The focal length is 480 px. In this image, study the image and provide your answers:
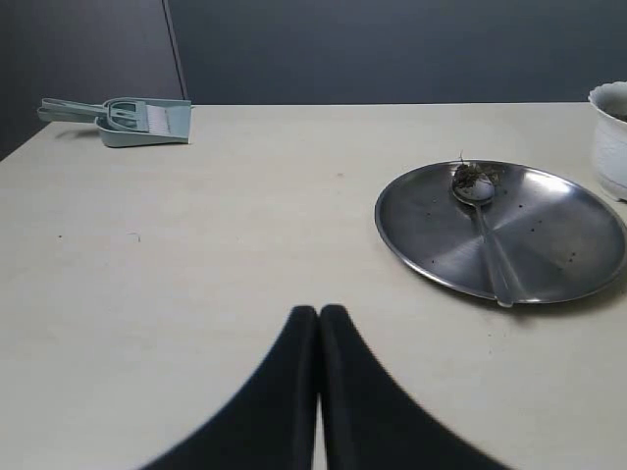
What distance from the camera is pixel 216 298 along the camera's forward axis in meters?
0.374

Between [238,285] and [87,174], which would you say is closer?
[238,285]

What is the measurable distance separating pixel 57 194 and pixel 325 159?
0.940 ft

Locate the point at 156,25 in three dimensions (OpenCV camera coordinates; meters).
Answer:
(-0.312, -0.418, 0.951)

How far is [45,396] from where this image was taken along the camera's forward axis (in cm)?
31.0

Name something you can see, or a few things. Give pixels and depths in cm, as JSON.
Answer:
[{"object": "counter", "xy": [197, 246], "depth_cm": 42.7}]

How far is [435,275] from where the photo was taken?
1.203ft

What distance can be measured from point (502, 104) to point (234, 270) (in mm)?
453

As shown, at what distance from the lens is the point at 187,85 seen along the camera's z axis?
99.7 cm

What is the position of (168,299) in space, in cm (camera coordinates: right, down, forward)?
(-11.2, 5.0, 37.6)

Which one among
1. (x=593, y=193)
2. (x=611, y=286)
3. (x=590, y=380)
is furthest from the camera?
(x=593, y=193)

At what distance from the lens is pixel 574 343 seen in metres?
0.328

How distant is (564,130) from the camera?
1.912ft

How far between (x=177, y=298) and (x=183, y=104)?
395 mm

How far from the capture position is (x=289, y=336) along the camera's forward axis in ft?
0.324

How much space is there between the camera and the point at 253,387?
81 millimetres

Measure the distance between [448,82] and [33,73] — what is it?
2.722ft

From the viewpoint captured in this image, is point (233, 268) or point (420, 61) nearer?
point (233, 268)
